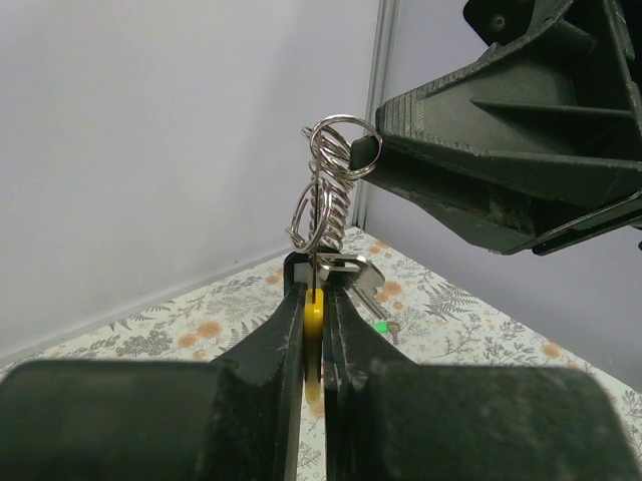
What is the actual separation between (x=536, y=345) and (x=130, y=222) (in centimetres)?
73.0

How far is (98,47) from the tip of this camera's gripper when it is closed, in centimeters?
53.8

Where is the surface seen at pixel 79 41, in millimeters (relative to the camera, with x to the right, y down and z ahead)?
(-309, -260, 489)

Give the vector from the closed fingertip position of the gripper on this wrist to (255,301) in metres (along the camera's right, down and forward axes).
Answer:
(-0.125, 0.086, 0.589)

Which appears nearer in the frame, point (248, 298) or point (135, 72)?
point (135, 72)

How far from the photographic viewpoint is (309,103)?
2.545ft

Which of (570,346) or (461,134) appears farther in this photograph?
(570,346)

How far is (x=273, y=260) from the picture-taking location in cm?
85.7

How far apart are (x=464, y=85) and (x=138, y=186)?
2.011ft

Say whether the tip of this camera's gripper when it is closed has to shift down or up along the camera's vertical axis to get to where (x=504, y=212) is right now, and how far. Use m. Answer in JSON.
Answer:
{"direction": "up", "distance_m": 0.030}

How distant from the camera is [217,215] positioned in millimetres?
751

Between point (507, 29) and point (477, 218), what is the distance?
0.408 ft

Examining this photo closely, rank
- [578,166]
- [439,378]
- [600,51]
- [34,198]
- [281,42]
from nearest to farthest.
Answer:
[439,378]
[578,166]
[600,51]
[34,198]
[281,42]

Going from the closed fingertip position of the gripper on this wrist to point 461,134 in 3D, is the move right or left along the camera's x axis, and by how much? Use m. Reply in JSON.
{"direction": "right", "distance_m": 0.043}

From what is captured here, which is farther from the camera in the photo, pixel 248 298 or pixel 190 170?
pixel 248 298

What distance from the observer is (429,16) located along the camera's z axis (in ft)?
2.426

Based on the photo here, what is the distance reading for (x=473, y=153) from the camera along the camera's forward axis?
0.354 ft

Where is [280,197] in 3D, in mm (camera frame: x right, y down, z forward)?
(-92, -103, 839)

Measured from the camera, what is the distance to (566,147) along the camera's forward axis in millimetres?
123

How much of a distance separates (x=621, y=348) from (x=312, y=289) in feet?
2.513

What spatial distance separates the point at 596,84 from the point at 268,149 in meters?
0.677

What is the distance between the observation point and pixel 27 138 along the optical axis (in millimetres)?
499

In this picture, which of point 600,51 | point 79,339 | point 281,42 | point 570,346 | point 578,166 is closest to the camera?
point 578,166

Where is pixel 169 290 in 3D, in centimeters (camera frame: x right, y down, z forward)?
(-29.6, 8.5, 74.5)

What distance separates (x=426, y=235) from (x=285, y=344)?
855mm

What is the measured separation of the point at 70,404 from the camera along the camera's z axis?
0.102 ft

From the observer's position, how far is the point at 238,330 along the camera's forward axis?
2.201 ft
